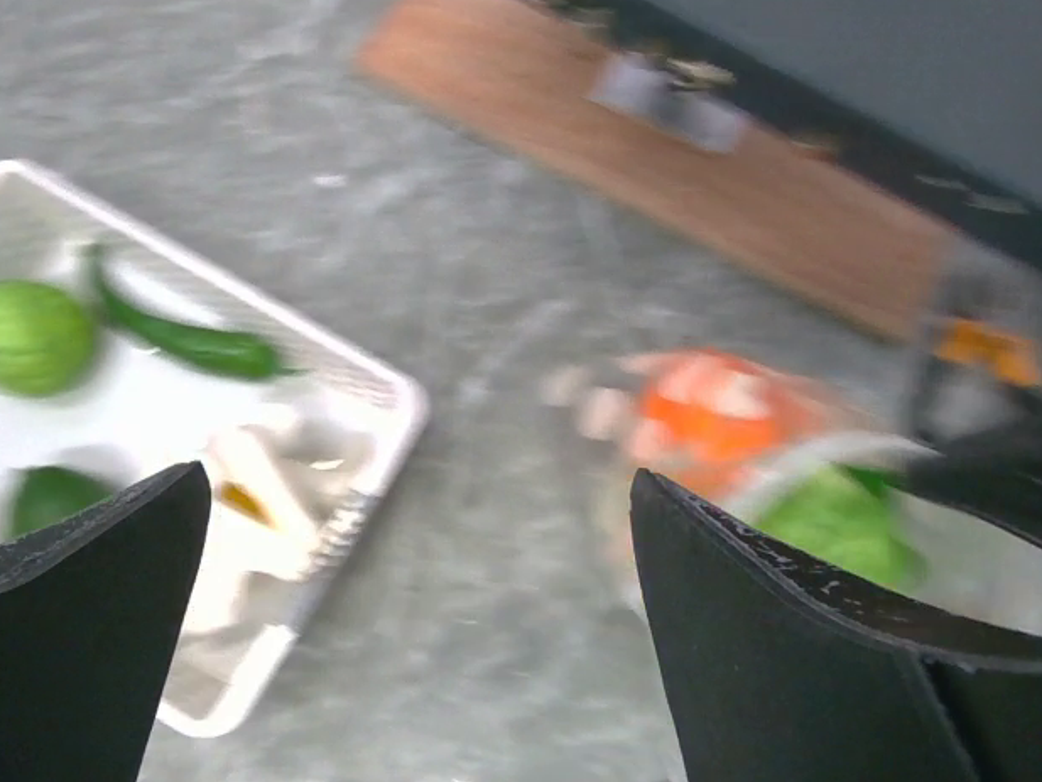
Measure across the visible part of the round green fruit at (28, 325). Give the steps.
Physical size ≈ 6.7 cm
Edge pixels: (28, 281), (28, 396)
Size in pixels = 396 - 281 = 115 px
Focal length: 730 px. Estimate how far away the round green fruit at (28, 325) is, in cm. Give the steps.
Depth = focal length * physical size / size in pixels = 730 * 6.7 / 115 = 42.5 cm
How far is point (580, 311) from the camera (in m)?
0.50
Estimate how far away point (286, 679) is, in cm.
43.9
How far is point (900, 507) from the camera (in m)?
0.24
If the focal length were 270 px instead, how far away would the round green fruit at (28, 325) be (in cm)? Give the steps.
Depth = focal length * physical size / size in pixels = 270 * 6.7 / 115 = 15.7 cm
